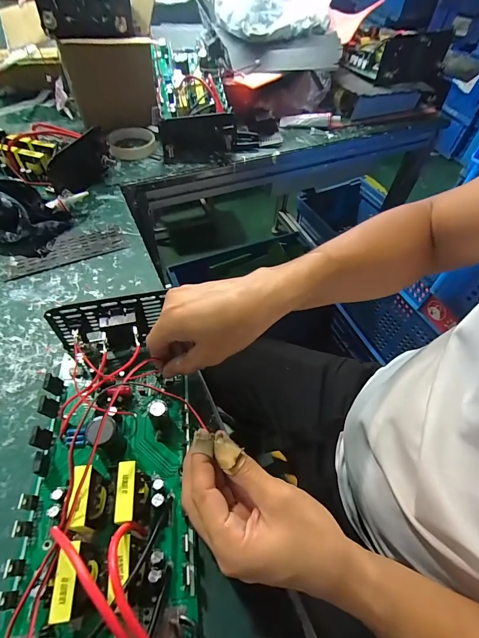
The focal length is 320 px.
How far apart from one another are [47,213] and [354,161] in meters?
0.63

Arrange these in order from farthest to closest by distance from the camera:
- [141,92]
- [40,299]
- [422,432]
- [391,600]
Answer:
[141,92] > [40,299] > [422,432] > [391,600]

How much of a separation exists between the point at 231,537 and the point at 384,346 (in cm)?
74.9

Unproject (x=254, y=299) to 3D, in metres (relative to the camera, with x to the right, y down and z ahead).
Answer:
(0.012, -0.015, 0.258)

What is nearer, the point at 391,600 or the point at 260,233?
the point at 391,600

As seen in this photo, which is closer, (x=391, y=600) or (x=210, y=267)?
(x=391, y=600)

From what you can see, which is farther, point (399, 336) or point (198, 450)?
point (399, 336)

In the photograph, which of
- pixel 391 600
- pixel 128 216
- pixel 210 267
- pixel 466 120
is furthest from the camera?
pixel 466 120

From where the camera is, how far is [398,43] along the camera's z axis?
666mm

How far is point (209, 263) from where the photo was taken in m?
1.12

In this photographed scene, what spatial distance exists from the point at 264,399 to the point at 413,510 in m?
0.29

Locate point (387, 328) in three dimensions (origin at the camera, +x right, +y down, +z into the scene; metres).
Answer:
(0.377, 0.027, 0.816)

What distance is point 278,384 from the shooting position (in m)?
0.55

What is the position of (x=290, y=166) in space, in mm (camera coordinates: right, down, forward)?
(102, -305, 653)

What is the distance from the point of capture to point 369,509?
13.62 inches

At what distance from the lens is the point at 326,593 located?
0.645 ft

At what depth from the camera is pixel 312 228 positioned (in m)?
1.36

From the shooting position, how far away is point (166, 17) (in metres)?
0.77

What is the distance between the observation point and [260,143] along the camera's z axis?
62.0cm

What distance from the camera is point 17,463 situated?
10.53 inches

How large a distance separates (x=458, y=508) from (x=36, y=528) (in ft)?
1.11

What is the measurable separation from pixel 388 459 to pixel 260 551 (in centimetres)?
18.6

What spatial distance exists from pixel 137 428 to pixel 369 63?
857 mm
